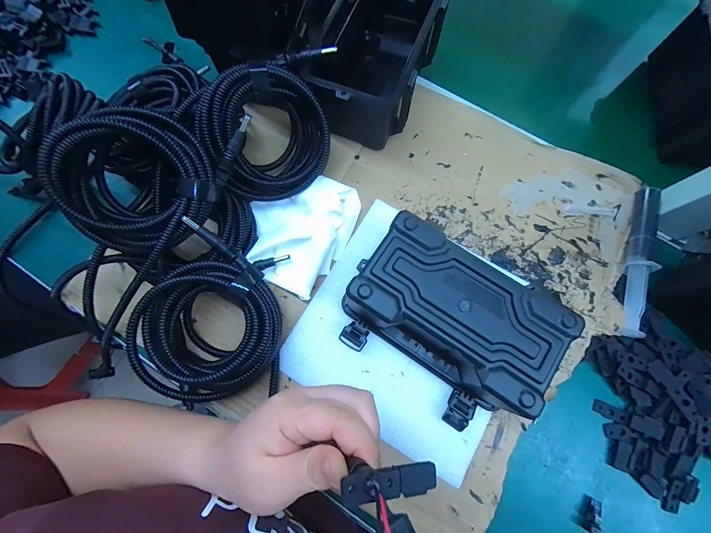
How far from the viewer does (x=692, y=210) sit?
0.311 metres

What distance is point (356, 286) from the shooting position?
24.3cm

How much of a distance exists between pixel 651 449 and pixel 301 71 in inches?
18.46

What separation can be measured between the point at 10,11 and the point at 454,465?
716 mm

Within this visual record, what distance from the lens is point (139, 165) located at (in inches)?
12.57

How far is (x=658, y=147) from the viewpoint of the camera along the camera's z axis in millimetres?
391

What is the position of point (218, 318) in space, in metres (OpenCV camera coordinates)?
(-0.140, 0.053, 0.328)

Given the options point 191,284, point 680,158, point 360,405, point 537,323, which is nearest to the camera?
point 360,405

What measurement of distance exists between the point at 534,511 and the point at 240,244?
14.45 inches

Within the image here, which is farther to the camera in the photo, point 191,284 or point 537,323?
point 191,284

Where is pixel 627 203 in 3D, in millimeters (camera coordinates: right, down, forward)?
(298, -70, 354)

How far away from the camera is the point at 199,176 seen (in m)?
0.281

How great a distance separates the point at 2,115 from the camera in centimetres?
40.2

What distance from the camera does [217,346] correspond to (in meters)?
0.317

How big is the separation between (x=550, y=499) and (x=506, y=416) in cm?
7.6

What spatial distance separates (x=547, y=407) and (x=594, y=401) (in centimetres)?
4.9

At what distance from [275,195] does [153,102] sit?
178 millimetres

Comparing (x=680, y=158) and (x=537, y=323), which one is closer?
(x=537, y=323)

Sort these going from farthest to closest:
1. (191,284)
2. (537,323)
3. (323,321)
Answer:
(323,321) → (191,284) → (537,323)

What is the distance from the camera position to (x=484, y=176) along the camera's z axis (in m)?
0.367

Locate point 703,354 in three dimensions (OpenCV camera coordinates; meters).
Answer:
(0.331, 0.084, 0.308)

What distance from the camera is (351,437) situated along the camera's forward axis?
0.580 feet

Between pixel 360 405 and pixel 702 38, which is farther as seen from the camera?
pixel 702 38
